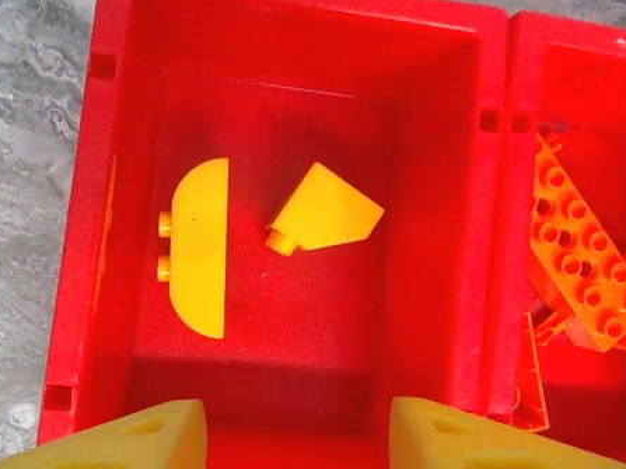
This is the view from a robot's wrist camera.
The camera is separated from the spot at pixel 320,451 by 21.1 cm.
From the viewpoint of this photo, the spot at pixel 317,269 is 23.0 cm away.
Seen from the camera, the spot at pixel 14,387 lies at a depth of 21.1 cm.
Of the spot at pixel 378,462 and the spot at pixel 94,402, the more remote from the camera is the spot at pixel 378,462.
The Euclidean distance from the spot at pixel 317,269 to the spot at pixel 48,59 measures 13.9 cm.
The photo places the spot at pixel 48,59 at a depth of 21.6 cm.
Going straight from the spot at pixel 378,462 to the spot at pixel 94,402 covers 10.7 cm.
